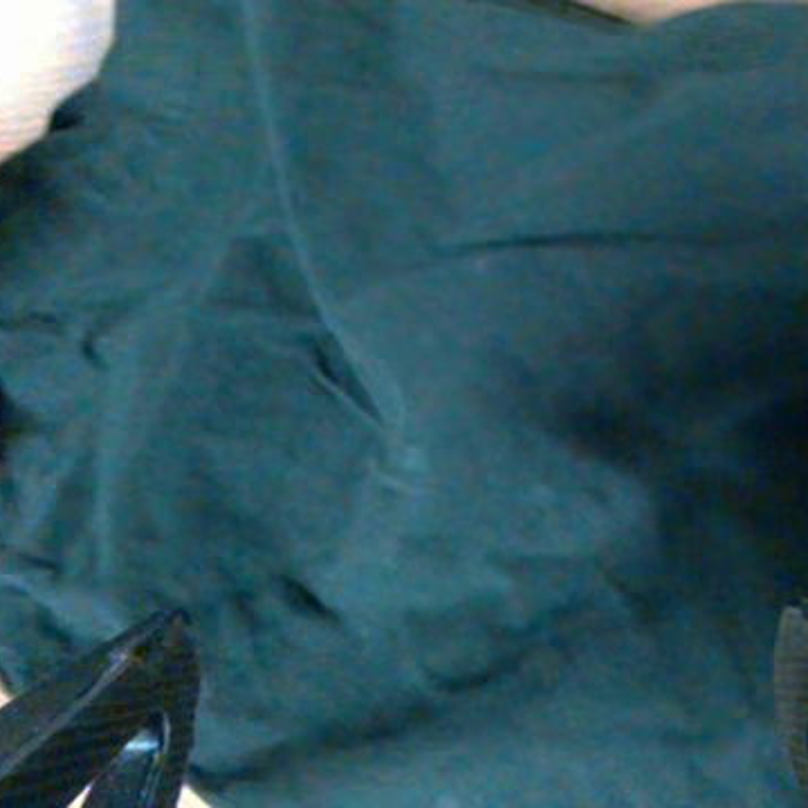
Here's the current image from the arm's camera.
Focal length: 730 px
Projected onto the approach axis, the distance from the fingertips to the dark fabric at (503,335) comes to 12.4 centimetres.
